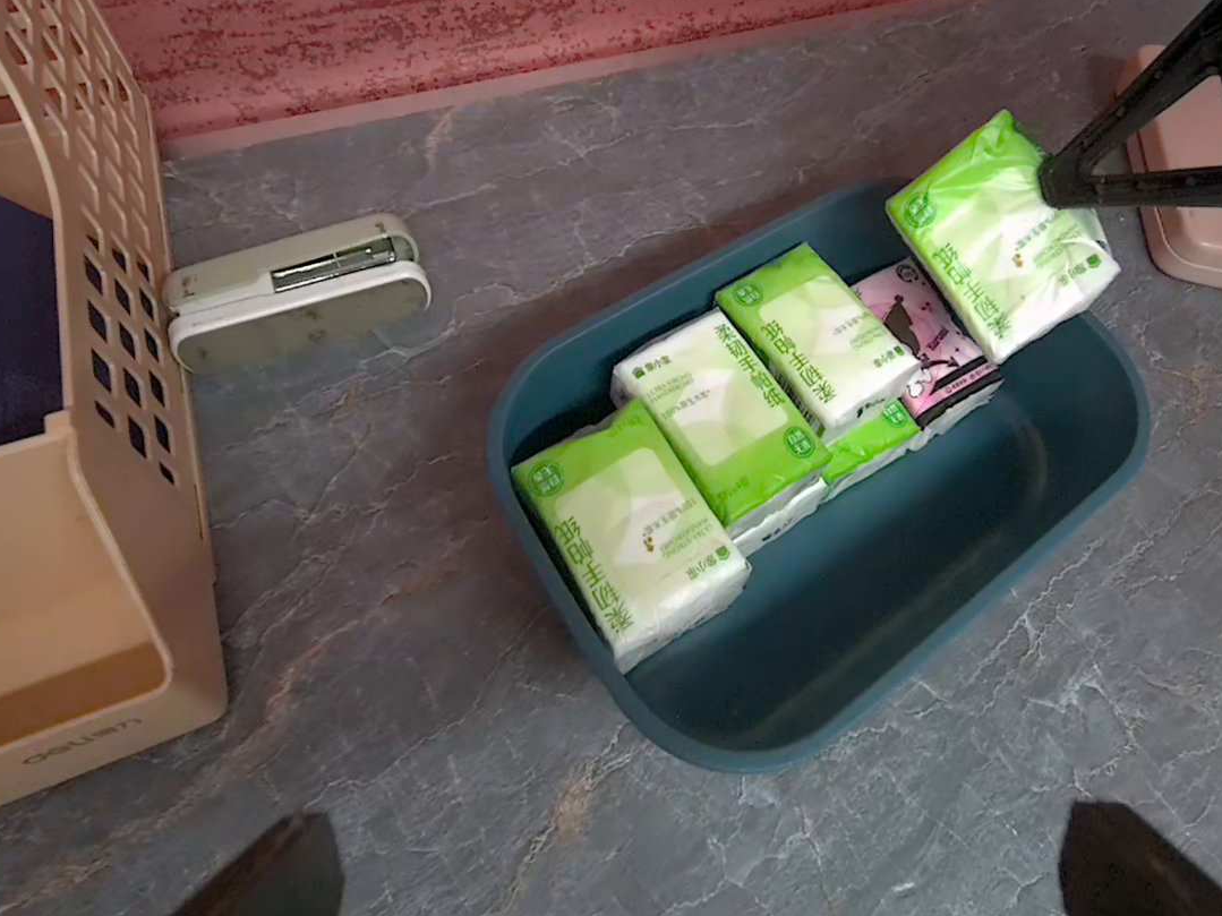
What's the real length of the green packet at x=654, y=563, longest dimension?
Approx. 7.3cm

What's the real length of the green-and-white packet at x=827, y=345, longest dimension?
Approx. 7.3cm

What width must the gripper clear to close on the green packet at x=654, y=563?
Approx. 5.0cm

